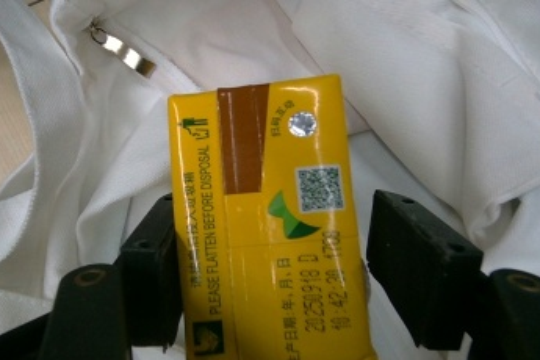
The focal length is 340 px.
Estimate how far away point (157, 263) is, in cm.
6.2
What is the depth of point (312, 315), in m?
0.070
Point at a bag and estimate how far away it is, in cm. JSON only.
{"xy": [459, 69], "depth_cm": 15.2}
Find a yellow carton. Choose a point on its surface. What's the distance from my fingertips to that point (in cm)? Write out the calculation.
Where the fingertips would meet: pixel (276, 207), depth ~ 11.2 cm
Yellow carton: pixel (274, 291), depth ~ 7.1 cm
Ahead = object depth - fingertip depth = 7.1 - 11.2 = -4.1 cm
Right of the fingertips ~ -0.4 cm
Down from the fingertips ~ 1.5 cm
Straight-line distance = sqrt(ahead**2 + right**2 + down**2) = sqrt((-4.1)**2 + (-0.4)**2 + 1.5**2) = 4.4 cm
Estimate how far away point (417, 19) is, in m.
0.157
